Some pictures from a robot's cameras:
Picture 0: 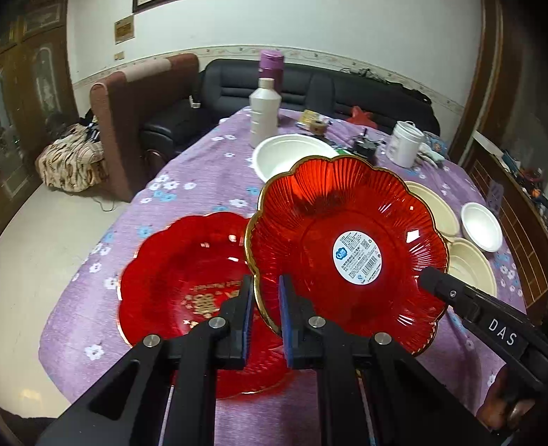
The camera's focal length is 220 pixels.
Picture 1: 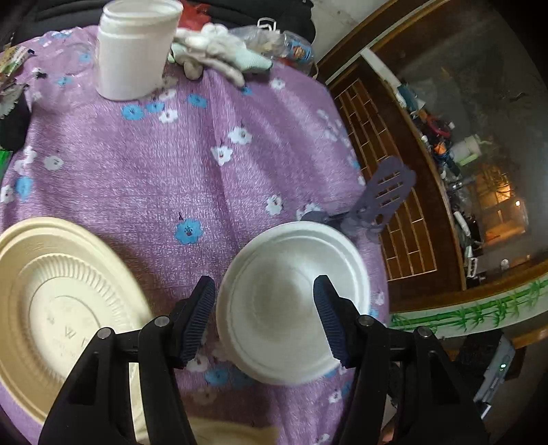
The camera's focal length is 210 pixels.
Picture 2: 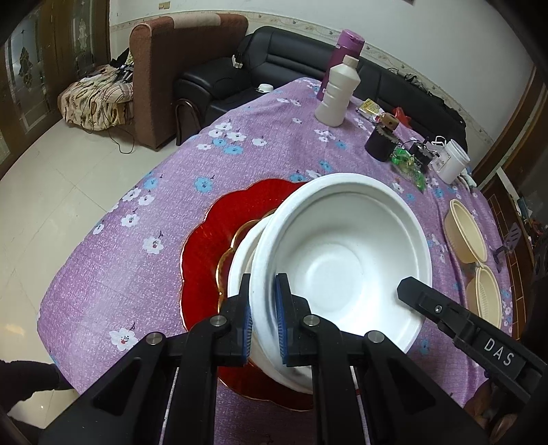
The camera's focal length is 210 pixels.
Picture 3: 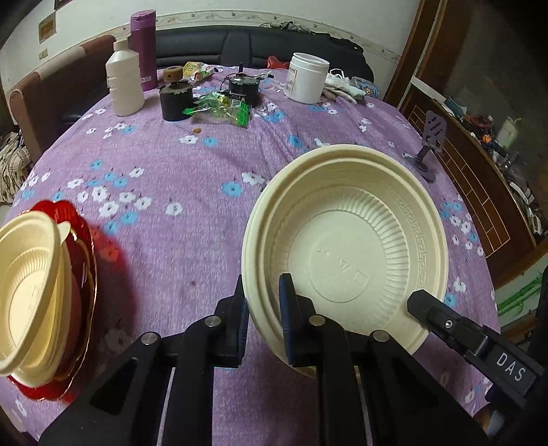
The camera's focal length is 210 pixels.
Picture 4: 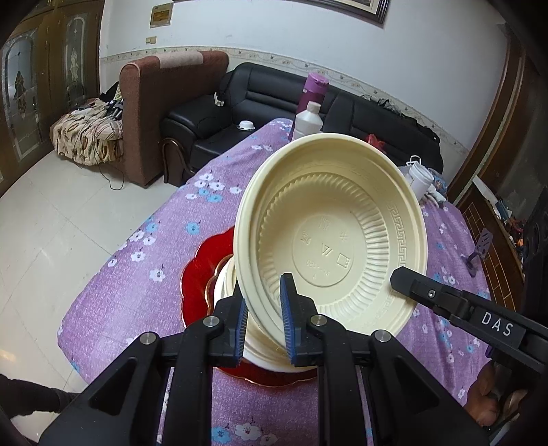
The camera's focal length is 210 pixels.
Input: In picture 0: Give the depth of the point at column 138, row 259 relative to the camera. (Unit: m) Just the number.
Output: 0.200
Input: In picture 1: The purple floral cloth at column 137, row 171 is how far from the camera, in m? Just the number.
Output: 0.162
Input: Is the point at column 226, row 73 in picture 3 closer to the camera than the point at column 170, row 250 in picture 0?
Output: no
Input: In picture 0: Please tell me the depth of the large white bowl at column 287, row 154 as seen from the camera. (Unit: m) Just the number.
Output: 0.389
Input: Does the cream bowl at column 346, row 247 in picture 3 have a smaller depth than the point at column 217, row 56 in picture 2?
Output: yes
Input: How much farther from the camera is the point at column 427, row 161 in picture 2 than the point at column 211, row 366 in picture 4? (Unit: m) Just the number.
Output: 0.302
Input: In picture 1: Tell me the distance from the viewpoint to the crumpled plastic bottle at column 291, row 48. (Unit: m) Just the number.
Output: 0.654
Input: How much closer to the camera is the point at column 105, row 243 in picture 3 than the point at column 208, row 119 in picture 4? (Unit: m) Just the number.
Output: 1.053
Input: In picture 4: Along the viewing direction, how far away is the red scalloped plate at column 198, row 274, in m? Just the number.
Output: 0.222
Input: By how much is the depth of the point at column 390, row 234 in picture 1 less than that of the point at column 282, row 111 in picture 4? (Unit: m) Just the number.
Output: 0.657
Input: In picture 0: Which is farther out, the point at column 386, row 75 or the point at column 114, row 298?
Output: point at column 386, row 75
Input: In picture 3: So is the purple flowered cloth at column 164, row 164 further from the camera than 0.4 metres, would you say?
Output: no
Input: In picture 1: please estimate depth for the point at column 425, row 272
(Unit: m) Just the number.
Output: 0.611
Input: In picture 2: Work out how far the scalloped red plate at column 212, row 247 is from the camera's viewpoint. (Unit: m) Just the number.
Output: 0.157
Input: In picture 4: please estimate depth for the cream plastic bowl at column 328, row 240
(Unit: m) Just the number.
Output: 0.158
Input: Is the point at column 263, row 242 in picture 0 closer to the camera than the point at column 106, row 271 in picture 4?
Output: yes
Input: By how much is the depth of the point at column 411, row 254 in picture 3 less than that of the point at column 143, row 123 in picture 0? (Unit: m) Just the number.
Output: 0.970
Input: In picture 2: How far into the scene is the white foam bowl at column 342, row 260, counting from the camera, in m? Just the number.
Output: 0.149
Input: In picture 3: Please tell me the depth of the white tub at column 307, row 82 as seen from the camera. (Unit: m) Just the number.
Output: 0.366
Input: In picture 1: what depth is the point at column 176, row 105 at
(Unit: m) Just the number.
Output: 0.197
